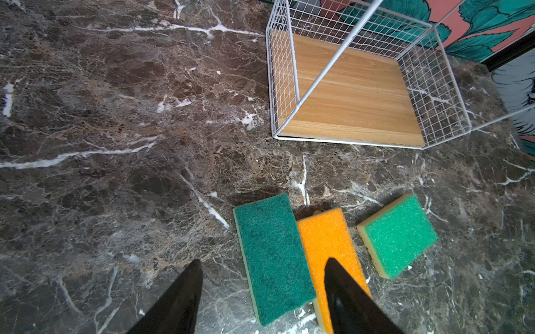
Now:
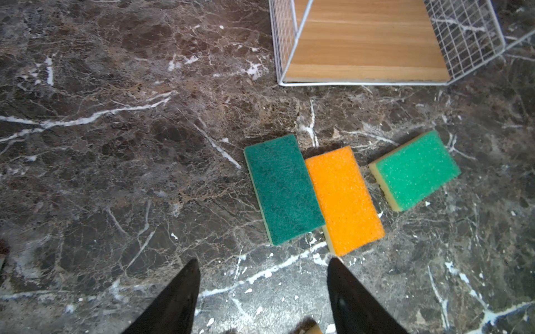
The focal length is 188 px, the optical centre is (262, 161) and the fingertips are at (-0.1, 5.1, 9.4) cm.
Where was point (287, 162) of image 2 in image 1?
[279, 225]
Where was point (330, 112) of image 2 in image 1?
[322, 169]
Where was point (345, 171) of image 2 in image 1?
[337, 236]
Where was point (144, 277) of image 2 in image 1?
out of view
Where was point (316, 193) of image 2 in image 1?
[308, 260]
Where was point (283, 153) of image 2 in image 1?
[276, 214]
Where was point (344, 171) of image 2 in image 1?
[335, 236]
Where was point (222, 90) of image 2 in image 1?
[214, 139]
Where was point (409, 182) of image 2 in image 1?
[395, 248]
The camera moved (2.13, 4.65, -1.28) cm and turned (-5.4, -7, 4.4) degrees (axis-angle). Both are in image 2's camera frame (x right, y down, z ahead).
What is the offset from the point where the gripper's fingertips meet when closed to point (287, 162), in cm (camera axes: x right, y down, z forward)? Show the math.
In image 1: (279, 225)
Lens distortion: small, but non-square pixels can throw off triangulation
Depth: about 24.2 cm
Right of the camera = (x - centre x) * depth / focal length = (287 - 262) * 24.2 / 188 = 3.2 cm
Down from the camera = (y - centre y) * depth / focal length = (162 - 161) * 24.2 / 188 = 0.1 cm
Offset = (right, down, depth) - fingertips = (3.2, 0.1, 24.2) - (-0.1, 5.1, 9.4) = (3.3, -5.0, 14.8) cm
Would the fingertips close on that exact spot? no
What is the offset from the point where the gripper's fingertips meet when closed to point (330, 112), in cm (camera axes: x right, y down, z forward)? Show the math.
In image 1: (322, 169)
Lens distortion: small, but non-square pixels can throw off triangulation
Depth: about 28.9 cm
Right of the camera: about 10.6 cm
Down from the camera: about -7.1 cm
Offset = (right, down, depth) - fingertips = (10.6, -7.1, 28.9) - (-0.1, 5.1, 9.4) = (10.7, -12.2, 19.5) cm
Would the fingertips close on that exact spot? no
